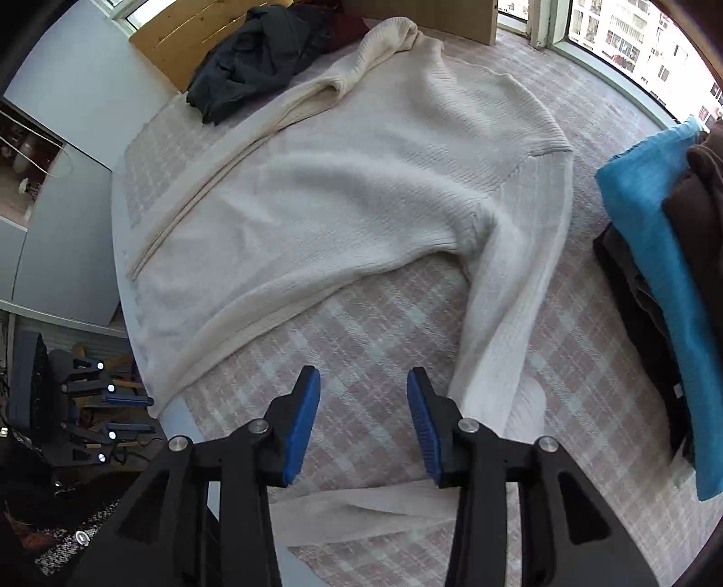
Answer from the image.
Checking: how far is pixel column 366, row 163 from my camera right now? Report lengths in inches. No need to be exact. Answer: 11
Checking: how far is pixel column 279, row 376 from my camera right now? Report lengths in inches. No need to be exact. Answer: 10
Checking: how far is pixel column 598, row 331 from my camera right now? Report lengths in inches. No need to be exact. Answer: 8
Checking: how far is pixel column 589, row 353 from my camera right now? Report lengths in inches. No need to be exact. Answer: 8
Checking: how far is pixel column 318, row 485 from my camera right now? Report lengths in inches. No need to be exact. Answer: 9
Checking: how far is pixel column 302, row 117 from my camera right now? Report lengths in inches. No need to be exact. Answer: 13
